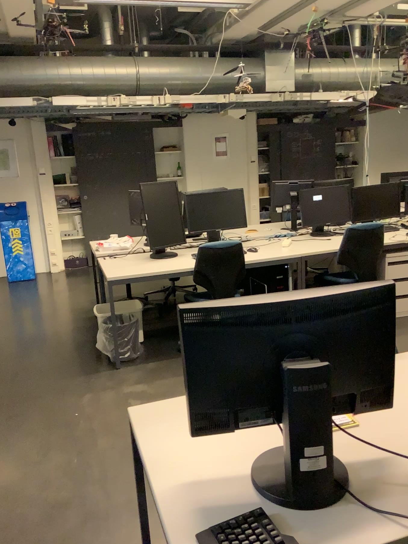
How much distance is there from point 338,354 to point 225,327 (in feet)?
0.98

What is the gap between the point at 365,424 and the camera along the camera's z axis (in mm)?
1435

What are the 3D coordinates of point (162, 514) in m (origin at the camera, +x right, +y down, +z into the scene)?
(-0.10, 0.58, 1.15)

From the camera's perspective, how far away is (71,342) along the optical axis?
4228mm

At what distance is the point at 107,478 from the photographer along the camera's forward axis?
241 cm

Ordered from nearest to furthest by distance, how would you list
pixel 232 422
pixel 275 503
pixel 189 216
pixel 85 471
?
1. pixel 275 503
2. pixel 232 422
3. pixel 85 471
4. pixel 189 216

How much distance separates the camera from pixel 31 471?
2.51 m

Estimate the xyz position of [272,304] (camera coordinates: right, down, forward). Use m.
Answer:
(0.17, 0.08, 1.17)

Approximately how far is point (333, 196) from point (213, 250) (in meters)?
1.71

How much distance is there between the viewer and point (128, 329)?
12.1ft

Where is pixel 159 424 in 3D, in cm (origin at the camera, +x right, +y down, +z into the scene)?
(-14, 48, 151)

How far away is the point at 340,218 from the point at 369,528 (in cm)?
388

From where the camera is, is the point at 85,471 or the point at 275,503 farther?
the point at 85,471

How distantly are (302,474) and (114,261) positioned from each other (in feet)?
10.1

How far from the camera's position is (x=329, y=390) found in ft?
4.03

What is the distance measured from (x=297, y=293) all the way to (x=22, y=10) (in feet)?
12.6

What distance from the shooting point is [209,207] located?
436 cm

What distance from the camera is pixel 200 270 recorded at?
3549 millimetres

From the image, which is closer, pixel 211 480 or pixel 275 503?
pixel 275 503

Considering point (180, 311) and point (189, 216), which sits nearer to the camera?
point (180, 311)

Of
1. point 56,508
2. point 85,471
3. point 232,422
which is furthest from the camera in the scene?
point 85,471

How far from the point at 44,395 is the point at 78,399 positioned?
0.28m

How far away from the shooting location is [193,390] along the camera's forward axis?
3.92ft
